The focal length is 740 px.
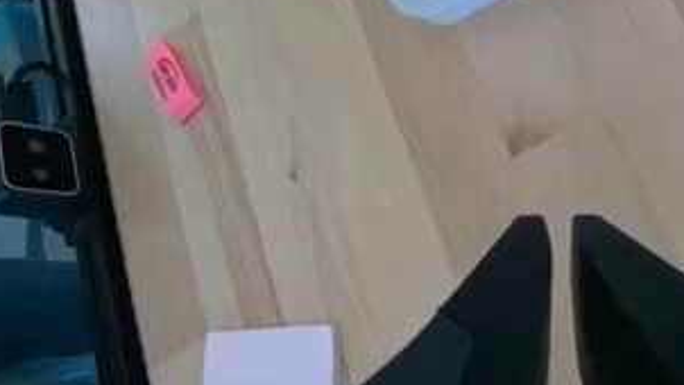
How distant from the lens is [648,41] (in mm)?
294

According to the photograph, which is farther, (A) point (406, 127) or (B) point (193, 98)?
(B) point (193, 98)

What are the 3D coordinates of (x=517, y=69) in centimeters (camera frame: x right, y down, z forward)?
(8.1, -5.7, 32.8)

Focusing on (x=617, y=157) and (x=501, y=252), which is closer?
(x=501, y=252)

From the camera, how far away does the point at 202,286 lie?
0.416 meters

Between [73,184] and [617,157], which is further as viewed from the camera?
[73,184]

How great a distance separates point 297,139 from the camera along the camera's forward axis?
0.394 m

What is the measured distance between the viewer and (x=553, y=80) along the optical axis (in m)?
0.317

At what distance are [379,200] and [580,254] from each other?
0.901 ft

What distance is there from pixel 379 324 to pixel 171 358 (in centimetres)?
12.9

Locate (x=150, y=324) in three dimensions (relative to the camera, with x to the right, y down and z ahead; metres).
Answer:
(-0.100, 0.070, 0.433)

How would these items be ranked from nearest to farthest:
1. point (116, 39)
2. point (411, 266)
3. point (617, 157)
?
point (617, 157), point (411, 266), point (116, 39)

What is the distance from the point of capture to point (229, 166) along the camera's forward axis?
0.417 metres

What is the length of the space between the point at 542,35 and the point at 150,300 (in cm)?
25.8

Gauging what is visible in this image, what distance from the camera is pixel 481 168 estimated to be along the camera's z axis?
0.332 m

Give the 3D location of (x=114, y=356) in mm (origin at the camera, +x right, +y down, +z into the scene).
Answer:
(-119, 88, 440)

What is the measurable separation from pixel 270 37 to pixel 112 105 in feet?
0.399

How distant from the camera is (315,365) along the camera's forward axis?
14.36 inches

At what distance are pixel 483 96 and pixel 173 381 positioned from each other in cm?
22.3

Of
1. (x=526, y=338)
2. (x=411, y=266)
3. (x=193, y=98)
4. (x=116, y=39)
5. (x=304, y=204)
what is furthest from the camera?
(x=116, y=39)

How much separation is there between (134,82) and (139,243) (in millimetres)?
98

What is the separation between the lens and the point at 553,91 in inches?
12.46

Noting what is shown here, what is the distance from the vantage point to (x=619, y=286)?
75mm
